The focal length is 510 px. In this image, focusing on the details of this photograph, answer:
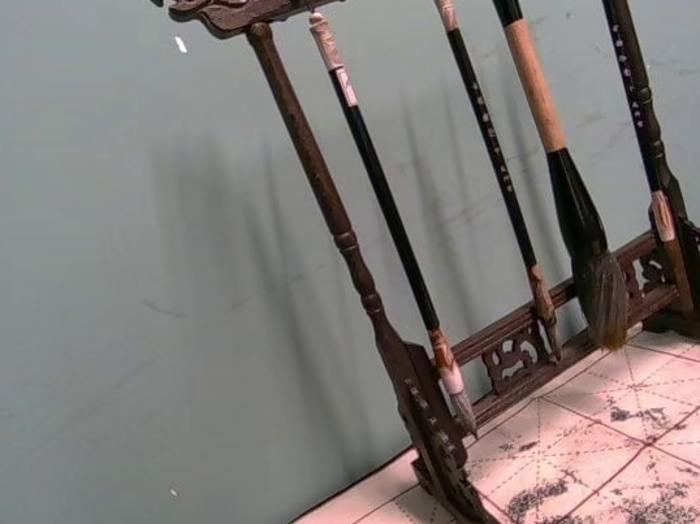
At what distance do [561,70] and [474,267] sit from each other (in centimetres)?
15.8

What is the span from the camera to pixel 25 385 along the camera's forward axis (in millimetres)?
295

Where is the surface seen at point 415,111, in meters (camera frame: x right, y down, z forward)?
(0.043, -0.099, 0.341)

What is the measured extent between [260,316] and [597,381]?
0.199 metres

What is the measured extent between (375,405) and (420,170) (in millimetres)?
162

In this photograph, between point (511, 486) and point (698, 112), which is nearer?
point (511, 486)

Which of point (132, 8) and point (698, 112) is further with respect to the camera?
point (698, 112)

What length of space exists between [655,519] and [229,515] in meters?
0.243

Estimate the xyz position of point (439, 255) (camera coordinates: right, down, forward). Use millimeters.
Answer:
(60, -4, 347)

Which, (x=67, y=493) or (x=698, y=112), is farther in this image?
(x=698, y=112)

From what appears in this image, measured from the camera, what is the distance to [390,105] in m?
0.334

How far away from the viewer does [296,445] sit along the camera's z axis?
1.102 feet

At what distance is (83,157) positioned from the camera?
30.3 centimetres

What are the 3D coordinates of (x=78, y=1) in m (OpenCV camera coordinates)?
(-0.155, -0.149, 0.292)

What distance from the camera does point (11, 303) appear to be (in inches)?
11.55

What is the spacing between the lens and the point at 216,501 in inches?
12.70

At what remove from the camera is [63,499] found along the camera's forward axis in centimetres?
30.0

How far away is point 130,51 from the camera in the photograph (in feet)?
1.002

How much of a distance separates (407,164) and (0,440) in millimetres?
299

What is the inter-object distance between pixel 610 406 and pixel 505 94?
21.9cm

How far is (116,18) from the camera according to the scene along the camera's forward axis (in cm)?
30.0
